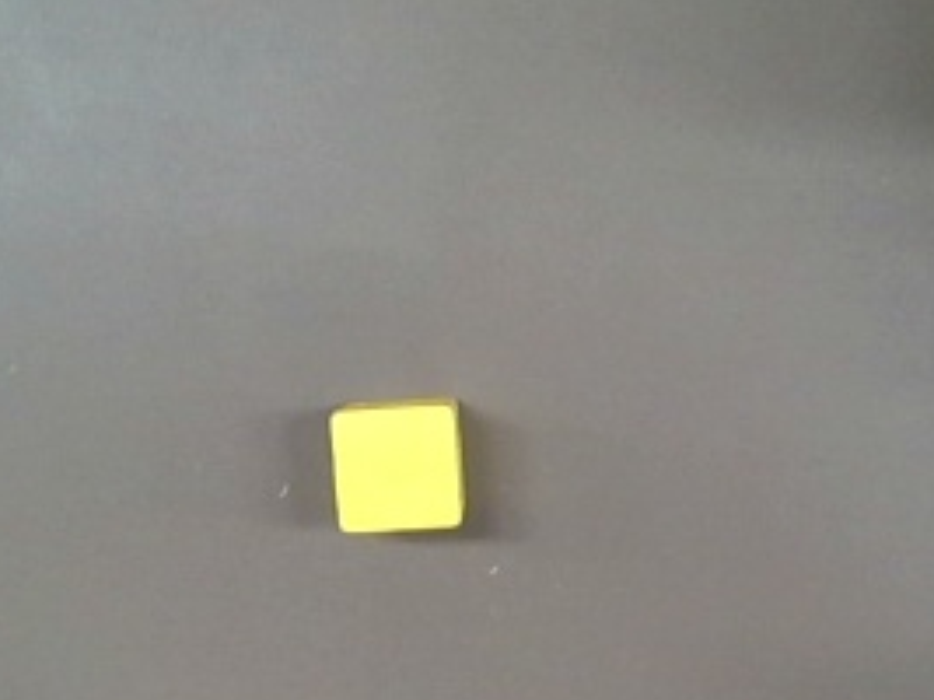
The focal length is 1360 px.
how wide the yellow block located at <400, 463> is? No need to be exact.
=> About 5 centimetres, judging by the image.
